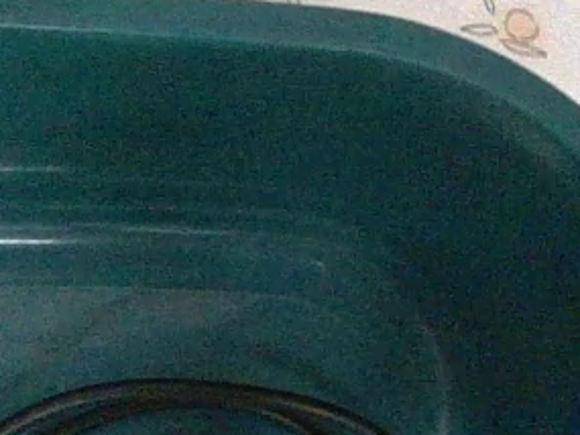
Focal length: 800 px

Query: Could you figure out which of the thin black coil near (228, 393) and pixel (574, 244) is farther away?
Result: thin black coil near (228, 393)
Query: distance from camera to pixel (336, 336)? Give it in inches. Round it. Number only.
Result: 6
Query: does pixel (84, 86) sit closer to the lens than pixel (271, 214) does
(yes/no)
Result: yes
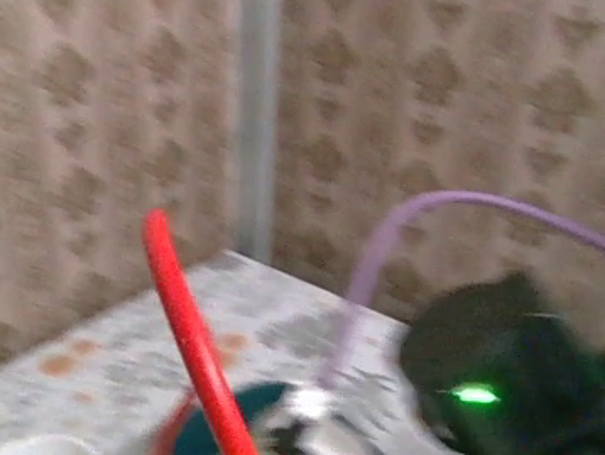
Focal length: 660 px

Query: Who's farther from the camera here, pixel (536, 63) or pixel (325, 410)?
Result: pixel (536, 63)
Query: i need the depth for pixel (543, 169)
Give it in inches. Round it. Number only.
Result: 29
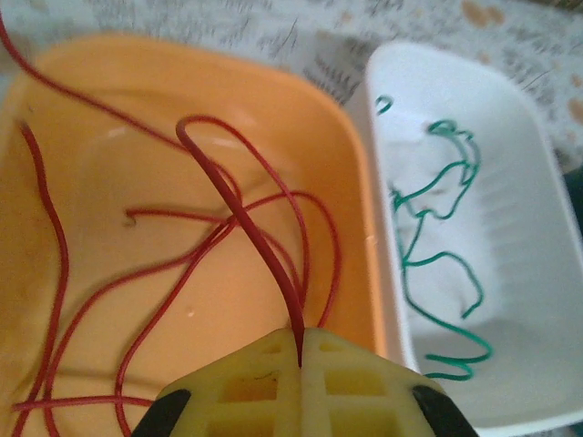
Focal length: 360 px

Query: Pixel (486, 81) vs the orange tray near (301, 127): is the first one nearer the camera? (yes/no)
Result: no
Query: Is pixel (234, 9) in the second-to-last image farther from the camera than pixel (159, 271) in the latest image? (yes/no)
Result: yes
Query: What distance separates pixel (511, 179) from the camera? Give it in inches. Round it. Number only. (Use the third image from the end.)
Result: 4
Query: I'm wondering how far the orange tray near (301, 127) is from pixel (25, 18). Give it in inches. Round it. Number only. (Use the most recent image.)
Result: 7
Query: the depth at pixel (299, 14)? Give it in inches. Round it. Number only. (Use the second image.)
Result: 34
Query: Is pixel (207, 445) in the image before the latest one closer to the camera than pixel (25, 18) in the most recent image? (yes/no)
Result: no
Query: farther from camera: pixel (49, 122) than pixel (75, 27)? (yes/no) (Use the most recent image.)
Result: no
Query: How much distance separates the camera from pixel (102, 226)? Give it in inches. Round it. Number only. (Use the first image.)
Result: 6
